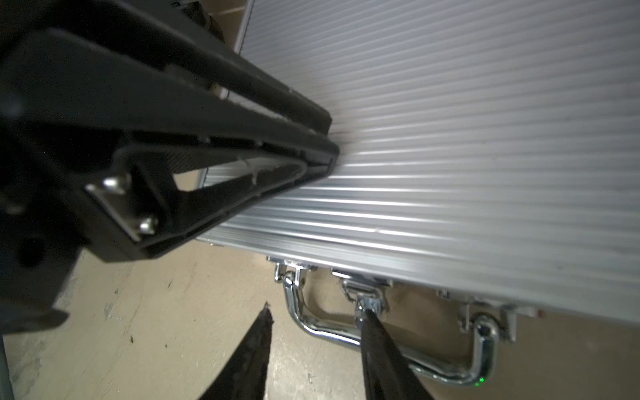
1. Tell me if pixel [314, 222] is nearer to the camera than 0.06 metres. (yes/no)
No
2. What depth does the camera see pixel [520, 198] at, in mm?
72 millimetres
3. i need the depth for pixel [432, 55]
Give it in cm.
9.7 centimetres
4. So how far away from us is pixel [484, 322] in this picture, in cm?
10.6 centimetres
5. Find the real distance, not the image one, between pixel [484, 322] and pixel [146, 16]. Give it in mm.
171 millimetres
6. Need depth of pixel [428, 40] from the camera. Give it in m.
0.100 metres
